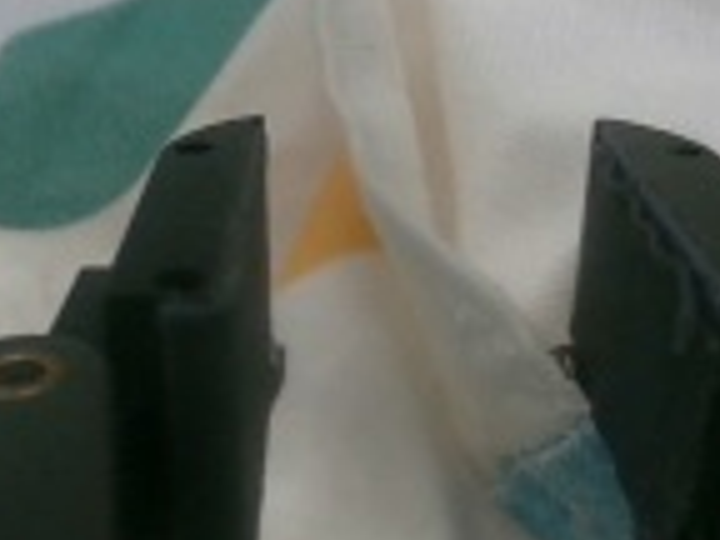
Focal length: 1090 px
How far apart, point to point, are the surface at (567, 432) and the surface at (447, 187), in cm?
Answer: 3.2 centimetres.
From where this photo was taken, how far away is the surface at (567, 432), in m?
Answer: 0.125 metres.
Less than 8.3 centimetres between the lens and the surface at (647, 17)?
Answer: No.
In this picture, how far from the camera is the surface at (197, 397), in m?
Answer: 0.084 metres.
